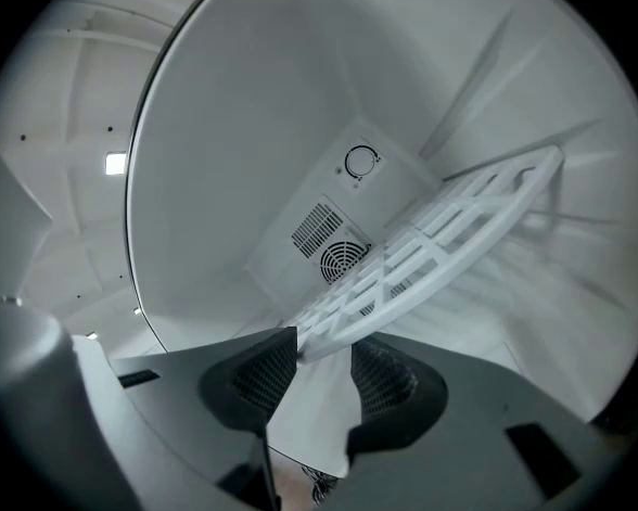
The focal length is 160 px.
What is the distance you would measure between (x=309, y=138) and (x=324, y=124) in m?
0.025

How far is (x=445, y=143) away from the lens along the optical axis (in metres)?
0.093

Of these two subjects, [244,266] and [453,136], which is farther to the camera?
[244,266]

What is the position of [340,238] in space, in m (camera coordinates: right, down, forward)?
(0.031, -0.025, 0.237)

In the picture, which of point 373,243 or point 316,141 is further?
point 373,243

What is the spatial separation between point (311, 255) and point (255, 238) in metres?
0.100

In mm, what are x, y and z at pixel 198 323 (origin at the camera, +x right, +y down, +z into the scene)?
(-182, 104, 209)

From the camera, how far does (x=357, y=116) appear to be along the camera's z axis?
0.557 feet

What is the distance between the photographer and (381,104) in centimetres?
11.5

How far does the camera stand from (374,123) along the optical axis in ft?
0.529

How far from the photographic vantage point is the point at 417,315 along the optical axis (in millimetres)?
218

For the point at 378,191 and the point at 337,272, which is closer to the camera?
the point at 378,191

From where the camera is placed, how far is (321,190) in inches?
8.93

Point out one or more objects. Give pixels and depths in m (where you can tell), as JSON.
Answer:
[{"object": "shelf", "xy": [435, 239]}, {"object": "small dial", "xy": [360, 162], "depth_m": 0.193}, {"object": "round fan vent", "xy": [342, 260], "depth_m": 0.237}]

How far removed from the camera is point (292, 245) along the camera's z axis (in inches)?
10.83

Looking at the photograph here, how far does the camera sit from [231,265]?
0.893ft

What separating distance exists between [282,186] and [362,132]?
0.129m

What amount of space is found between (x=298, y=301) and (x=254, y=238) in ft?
0.459
